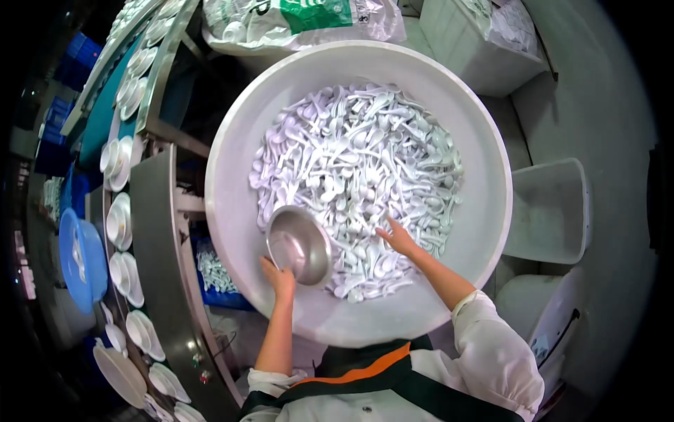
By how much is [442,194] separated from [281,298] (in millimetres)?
625

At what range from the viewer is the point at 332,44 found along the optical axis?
21.03 inches

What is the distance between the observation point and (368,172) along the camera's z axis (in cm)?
69.7

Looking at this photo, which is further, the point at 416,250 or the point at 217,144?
the point at 217,144

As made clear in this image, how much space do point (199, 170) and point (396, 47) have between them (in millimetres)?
839

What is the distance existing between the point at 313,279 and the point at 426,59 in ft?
2.505

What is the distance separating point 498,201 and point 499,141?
0.587 feet

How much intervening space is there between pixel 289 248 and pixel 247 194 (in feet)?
0.747

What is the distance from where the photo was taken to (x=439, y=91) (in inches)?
24.90

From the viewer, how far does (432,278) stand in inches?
16.80

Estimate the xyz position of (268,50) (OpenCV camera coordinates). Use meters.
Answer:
(-0.202, -0.455, 0.526)

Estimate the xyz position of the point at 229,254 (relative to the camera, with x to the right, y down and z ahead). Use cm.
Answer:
(-27.7, 14.4, 50.4)

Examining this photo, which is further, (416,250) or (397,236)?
(397,236)

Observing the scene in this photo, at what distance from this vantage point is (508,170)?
0.476 m

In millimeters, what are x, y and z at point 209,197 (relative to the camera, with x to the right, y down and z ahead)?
(-341, -6, 519)

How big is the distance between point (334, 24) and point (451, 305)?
81.8 centimetres

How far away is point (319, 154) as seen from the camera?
0.727 m

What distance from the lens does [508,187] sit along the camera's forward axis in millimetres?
470

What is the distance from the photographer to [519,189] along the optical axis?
1046 mm

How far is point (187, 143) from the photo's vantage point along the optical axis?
1.832 ft
